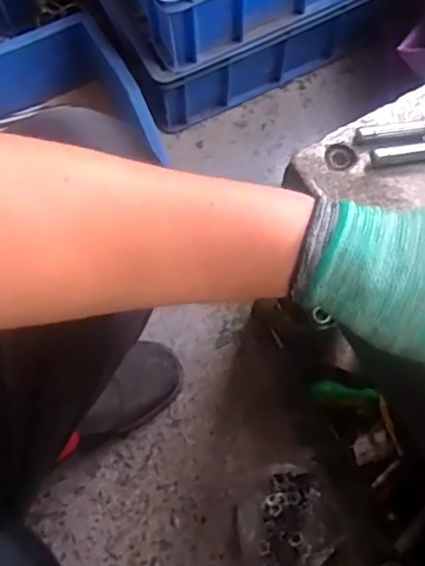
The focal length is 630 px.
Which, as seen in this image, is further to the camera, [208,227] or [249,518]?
[249,518]

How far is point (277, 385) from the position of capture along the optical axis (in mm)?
818

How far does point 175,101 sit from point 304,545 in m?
0.580

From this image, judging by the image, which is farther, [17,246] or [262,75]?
[262,75]

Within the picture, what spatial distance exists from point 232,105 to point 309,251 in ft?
2.226

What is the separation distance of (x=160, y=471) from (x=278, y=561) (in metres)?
0.176

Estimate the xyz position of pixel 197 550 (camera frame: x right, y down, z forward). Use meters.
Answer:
(-0.018, 0.319, 0.777)

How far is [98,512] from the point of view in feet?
2.597

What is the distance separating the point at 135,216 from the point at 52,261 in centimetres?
5.0

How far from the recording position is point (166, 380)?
798 millimetres

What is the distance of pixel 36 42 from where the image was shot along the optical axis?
32.16 inches

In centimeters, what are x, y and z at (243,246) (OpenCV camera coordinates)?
(1.5, -1.8, 29.7)

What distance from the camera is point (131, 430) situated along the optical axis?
81.2 cm

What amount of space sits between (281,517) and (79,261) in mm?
550

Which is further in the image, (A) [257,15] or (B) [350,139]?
(A) [257,15]

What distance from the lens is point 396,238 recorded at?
280 mm

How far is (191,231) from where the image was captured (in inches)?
11.83

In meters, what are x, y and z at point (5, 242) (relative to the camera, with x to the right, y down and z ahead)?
(-0.102, -0.021, 0.313)

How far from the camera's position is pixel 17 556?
1.323 feet

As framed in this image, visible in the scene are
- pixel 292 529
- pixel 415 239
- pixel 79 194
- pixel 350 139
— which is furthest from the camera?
pixel 292 529

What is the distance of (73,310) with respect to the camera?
0.342 meters

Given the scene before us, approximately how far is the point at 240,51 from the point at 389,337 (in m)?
0.618

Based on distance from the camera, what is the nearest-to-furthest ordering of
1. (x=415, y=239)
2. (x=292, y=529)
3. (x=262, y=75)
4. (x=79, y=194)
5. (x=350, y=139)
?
(x=415, y=239) → (x=79, y=194) → (x=350, y=139) → (x=292, y=529) → (x=262, y=75)
